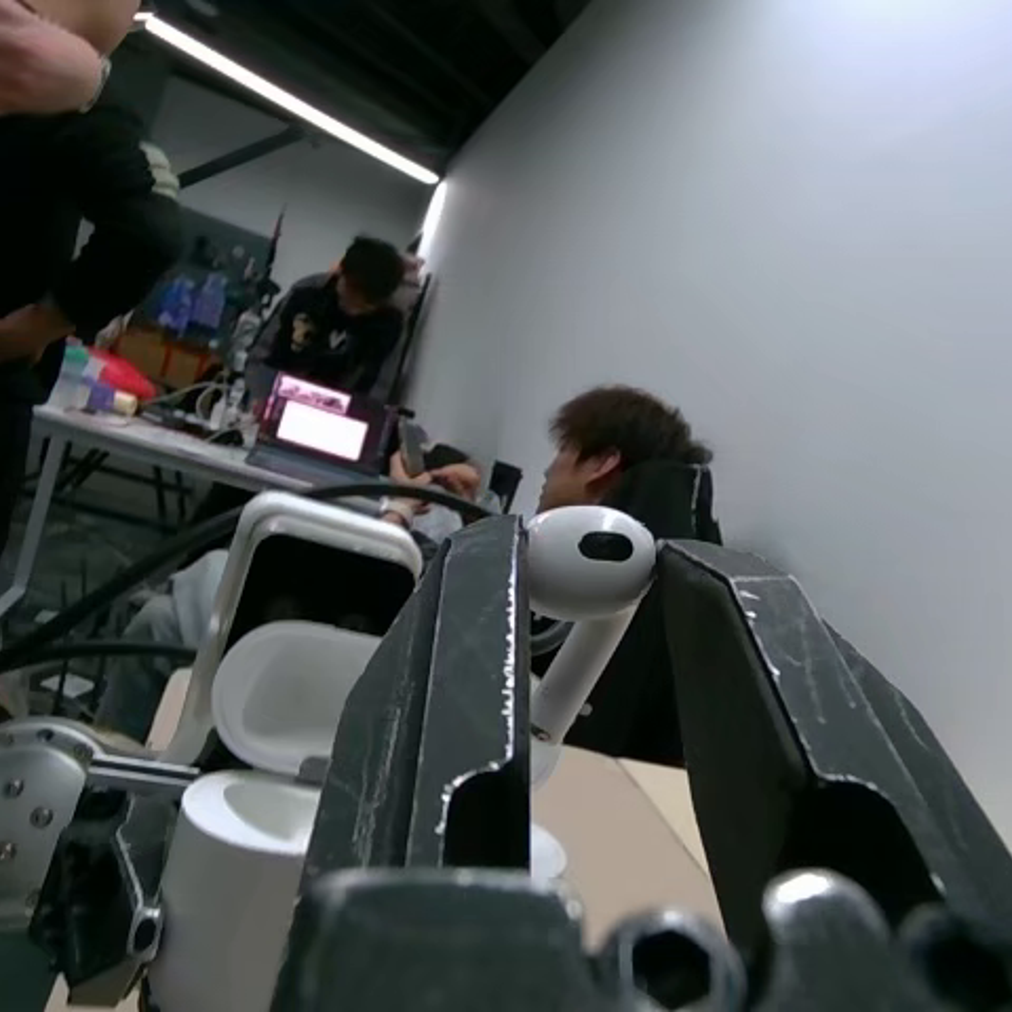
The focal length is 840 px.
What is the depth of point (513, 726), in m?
0.06
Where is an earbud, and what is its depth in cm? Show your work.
Position in the image: (587, 557)
Edge pixels: (591, 507), (591, 618)
Size in pixels = 618 - 507 = 111 px
Physical size ≈ 1.4 cm
Depth = focal length · physical size / size in pixels = 840 · 1.4 / 111 = 10.6 cm
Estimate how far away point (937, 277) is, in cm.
112.1
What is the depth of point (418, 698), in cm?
6.5
